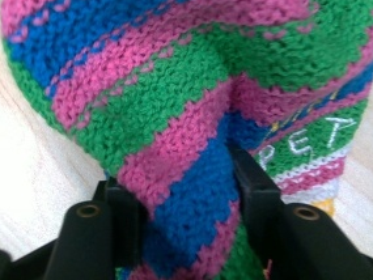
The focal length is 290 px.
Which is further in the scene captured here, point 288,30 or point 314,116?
point 314,116

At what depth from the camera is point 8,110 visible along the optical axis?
113mm

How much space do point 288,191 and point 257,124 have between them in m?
0.025

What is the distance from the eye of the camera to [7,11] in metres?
0.066

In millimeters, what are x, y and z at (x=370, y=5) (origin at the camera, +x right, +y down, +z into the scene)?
(48, -35, 81)

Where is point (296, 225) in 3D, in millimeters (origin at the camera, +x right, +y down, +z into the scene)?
(24, 19, 66)

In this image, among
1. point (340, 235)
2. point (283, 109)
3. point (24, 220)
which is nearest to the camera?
point (340, 235)

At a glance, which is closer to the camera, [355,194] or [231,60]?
[231,60]

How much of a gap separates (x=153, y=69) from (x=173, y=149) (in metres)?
0.021

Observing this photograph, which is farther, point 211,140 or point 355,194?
point 355,194

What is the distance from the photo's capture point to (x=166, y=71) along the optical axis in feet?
0.244

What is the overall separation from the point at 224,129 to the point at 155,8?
40 millimetres

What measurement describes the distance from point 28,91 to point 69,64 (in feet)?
0.045

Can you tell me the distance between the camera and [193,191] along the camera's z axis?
0.236ft

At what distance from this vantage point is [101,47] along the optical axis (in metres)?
0.070

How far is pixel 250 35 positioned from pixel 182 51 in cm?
1.8

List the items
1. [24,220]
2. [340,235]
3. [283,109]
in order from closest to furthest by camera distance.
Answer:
1. [340,235]
2. [283,109]
3. [24,220]

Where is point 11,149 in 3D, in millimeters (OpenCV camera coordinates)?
(-73, 4, 111)

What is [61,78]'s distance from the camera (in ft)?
0.229

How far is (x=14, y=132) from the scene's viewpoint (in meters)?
0.112

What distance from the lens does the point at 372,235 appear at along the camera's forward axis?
0.119m

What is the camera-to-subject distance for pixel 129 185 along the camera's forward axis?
71mm
